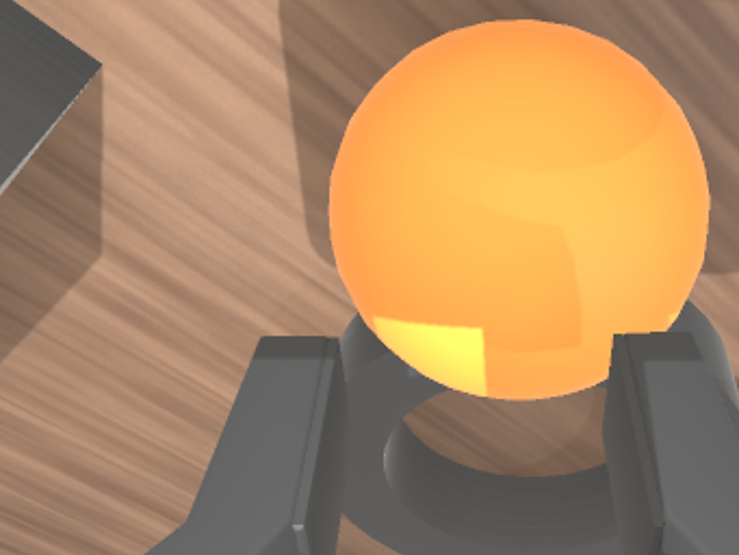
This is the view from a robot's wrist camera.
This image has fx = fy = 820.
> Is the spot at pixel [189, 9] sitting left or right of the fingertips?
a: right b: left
b
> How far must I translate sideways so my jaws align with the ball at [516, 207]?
Right 6 mm.
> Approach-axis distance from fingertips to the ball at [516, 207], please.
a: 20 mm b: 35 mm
a
